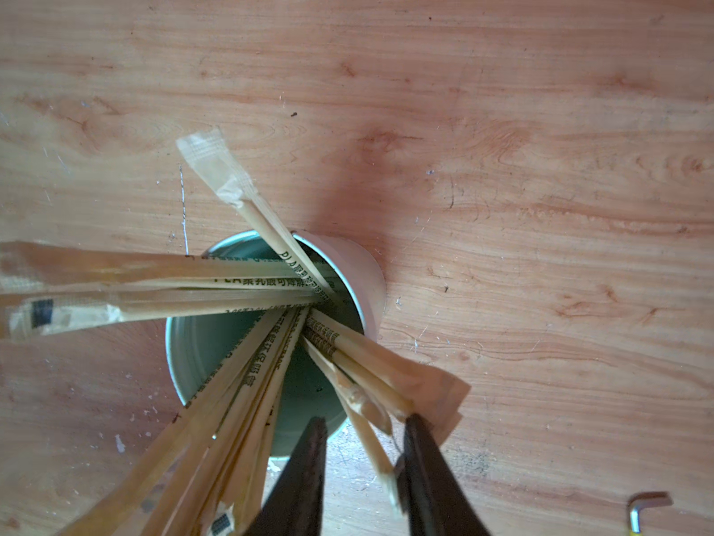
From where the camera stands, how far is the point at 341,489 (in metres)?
0.314

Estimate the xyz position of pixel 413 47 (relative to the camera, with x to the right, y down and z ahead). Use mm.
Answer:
(53, -193, 276)

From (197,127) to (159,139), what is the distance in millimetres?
44

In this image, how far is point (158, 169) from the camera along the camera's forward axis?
0.320m

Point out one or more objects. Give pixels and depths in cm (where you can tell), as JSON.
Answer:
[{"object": "hex key", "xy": [635, 517], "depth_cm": 27.2}, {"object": "mint-green cylinder", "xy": [224, 343]}]

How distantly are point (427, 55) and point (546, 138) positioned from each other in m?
0.131

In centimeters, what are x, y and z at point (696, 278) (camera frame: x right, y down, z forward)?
(30.1, 0.9, 25.5)

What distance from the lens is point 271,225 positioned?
0.433 ft

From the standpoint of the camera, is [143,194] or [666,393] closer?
[666,393]

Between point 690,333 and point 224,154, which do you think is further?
point 690,333

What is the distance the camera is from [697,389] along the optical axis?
26.1cm

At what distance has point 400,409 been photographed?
3.89 inches

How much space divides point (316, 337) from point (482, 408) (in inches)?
7.84

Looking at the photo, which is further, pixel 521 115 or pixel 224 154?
pixel 521 115

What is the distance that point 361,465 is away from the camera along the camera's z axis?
0.309 metres

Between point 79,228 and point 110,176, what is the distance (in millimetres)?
67

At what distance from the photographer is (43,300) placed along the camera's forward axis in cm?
10.4

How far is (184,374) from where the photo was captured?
0.161 m
